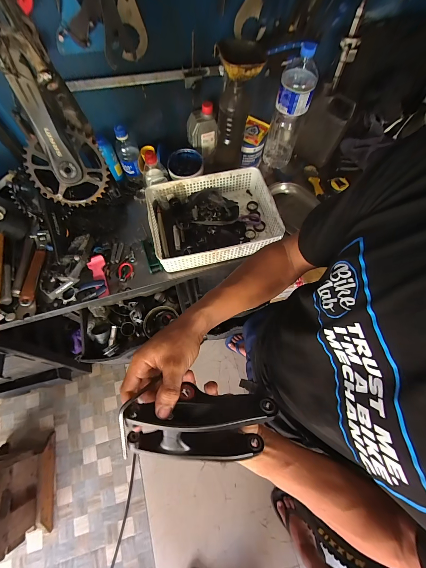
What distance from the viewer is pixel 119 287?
655mm

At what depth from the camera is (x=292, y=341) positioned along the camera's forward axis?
14.48 inches

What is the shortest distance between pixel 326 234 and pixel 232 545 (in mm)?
1433

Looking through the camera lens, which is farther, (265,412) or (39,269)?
(39,269)

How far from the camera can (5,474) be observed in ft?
3.00

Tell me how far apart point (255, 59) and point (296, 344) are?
0.69 m

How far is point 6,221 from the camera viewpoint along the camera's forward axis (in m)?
0.63

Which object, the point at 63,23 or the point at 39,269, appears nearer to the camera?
the point at 63,23

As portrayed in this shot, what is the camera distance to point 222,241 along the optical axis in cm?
68.3

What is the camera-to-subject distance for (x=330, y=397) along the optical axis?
28.9 centimetres

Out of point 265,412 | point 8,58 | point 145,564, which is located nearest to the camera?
point 265,412

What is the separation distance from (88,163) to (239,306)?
44.8 centimetres

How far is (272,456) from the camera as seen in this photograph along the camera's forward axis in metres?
0.36

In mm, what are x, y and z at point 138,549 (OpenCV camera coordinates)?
(-327, 1164, 1086)

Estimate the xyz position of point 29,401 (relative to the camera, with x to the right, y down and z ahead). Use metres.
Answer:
(-0.973, 0.622, 1.311)

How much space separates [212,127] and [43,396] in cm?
150.3

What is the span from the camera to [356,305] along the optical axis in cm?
23.7

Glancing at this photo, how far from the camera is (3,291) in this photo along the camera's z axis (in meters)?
0.61

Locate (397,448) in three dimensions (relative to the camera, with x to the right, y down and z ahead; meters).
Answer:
(0.151, 0.135, 0.203)

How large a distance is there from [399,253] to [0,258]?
80.6 centimetres

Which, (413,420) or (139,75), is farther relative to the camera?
(139,75)

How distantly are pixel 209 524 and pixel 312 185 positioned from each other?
144.3 centimetres

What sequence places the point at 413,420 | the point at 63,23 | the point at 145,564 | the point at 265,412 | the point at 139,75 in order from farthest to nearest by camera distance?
the point at 145,564 > the point at 139,75 > the point at 63,23 > the point at 265,412 > the point at 413,420
